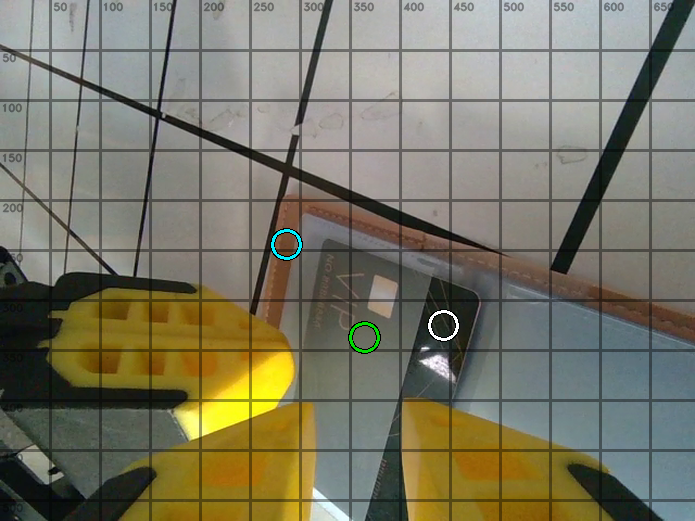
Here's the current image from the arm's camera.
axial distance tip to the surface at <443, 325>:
2.9 cm
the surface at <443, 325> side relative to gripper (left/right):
Right
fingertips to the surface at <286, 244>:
2.4 cm left, 1.0 cm up, 7.4 cm forward
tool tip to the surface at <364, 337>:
4.2 cm
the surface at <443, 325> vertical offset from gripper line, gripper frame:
0.6 cm up
